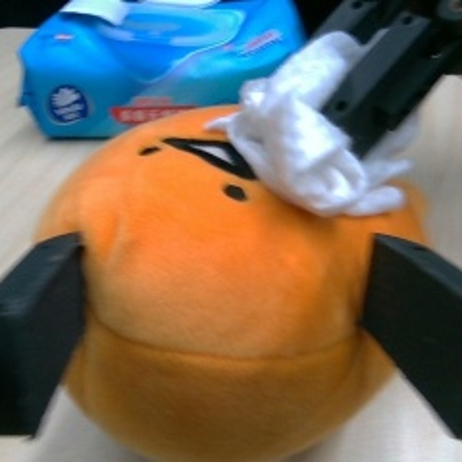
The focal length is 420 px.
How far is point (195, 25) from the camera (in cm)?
29.8
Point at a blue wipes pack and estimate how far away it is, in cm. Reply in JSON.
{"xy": [128, 62], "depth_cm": 27.4}
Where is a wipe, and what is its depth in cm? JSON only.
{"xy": [289, 141], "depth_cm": 9.1}
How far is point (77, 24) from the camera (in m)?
0.29
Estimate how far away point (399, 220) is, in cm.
10.1
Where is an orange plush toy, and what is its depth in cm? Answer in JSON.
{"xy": [226, 364], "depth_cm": 7.8}
